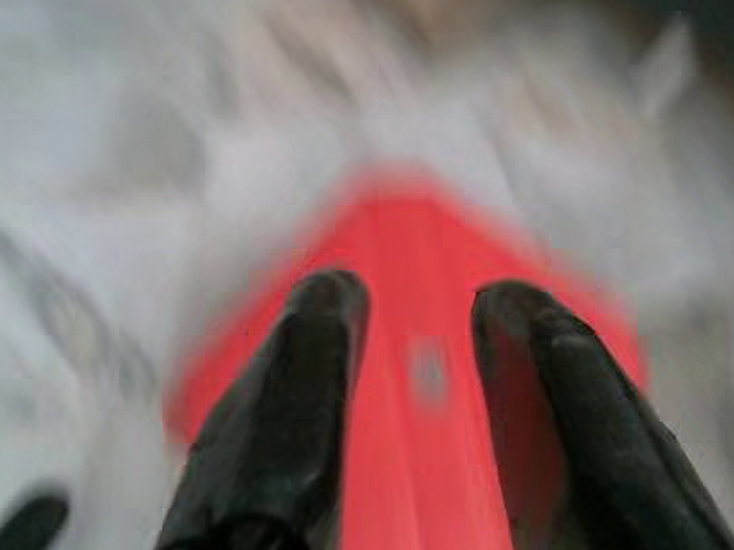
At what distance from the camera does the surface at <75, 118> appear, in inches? Depth: 37.9 in.
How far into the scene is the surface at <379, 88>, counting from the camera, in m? I'd estimate 1.028 m.
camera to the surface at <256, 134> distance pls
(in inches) Approximately 38.1 in.
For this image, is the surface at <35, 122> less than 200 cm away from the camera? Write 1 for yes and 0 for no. 1
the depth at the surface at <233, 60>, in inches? I'd estimate 40.7 in.
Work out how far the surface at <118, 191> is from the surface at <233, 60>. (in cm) roughly 33.6 cm
